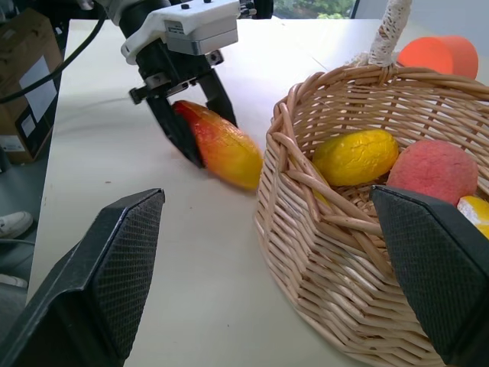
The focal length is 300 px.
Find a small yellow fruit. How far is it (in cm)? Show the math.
Position in the image: (354, 158)
Edge pixels: (351, 134), (361, 182)
Size in pixels = sqrt((361 - 351)^2 + (182 - 134)^2) = 49 px
Physical size: about 4.2 cm
Distance = focal length * physical size / size in pixels = 300 * 4.2 / 49 = 25.7 cm
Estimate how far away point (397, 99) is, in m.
0.251
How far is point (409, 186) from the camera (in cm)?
22.6
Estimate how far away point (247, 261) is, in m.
0.211
